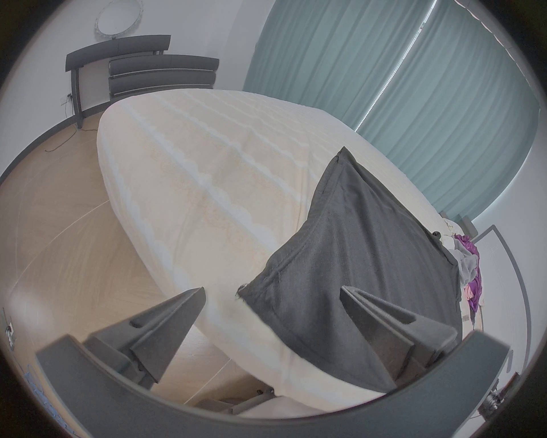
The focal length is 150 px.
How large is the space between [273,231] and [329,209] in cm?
9.0

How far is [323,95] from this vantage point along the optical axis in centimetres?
127.0

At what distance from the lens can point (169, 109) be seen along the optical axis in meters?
0.212

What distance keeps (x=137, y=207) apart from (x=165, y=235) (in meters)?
0.047

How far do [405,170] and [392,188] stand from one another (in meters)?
1.273

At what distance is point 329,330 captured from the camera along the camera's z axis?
0.095m

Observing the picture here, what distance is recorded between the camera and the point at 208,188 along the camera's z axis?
143 mm

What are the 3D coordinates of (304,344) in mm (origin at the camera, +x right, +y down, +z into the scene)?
(23, 91, 87)

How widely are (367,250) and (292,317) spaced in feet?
0.432

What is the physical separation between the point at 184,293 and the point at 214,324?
0.121ft

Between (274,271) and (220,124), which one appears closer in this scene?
(274,271)

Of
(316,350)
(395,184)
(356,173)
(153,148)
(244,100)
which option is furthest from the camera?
(395,184)

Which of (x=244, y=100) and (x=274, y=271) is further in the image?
(x=244, y=100)

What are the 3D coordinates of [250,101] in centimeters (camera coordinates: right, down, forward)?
(-7.3, -38.6, 40.5)

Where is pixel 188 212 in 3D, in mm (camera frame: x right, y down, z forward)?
(-75, -6, 122)

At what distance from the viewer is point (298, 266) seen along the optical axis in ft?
0.389

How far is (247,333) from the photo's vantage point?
0.293 feet

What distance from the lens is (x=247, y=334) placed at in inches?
3.51

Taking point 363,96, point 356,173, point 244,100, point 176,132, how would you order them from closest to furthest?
point 176,132 → point 356,173 → point 244,100 → point 363,96

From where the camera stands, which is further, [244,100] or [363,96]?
[363,96]

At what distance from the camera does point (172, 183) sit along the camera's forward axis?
0.131m

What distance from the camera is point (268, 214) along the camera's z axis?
0.151 m

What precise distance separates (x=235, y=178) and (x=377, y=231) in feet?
0.722
